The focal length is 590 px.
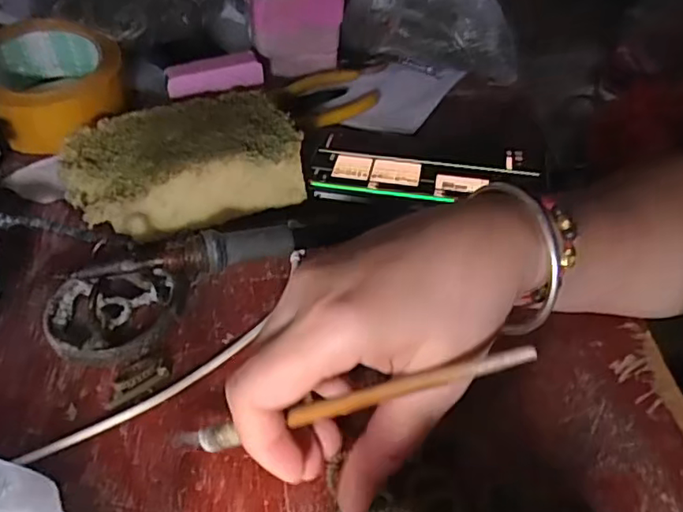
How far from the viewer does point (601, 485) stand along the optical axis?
26.1 cm

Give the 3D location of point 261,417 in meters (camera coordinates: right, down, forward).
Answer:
(-0.029, 0.058, 0.211)

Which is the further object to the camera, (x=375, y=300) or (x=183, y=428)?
(x=183, y=428)

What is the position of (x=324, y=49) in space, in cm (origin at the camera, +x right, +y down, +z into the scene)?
(-1.4, -17.1, 48.7)

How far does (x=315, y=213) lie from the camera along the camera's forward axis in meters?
0.383

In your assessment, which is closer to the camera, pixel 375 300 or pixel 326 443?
pixel 375 300

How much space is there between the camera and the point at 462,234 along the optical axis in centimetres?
22.4

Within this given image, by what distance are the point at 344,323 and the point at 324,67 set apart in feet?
1.142

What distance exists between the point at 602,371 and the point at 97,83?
0.386 m

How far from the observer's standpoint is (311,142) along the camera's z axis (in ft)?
1.482

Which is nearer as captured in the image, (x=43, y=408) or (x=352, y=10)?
(x=43, y=408)

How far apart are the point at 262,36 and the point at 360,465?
0.356m

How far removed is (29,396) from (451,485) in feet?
0.675

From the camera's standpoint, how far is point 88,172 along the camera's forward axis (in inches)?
13.82

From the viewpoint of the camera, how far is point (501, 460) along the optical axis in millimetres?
256

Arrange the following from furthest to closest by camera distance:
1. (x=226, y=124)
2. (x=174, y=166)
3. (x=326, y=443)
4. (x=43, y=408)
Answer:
(x=226, y=124) > (x=174, y=166) > (x=43, y=408) > (x=326, y=443)

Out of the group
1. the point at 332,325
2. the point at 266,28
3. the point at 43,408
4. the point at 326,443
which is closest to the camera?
the point at 332,325

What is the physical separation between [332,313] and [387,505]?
0.312 ft

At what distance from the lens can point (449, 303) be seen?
210 mm

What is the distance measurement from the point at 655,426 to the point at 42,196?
38.6 cm

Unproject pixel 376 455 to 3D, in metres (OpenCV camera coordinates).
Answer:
(0.013, 0.074, 0.219)

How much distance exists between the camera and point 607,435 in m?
0.281

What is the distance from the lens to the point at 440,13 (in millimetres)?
486
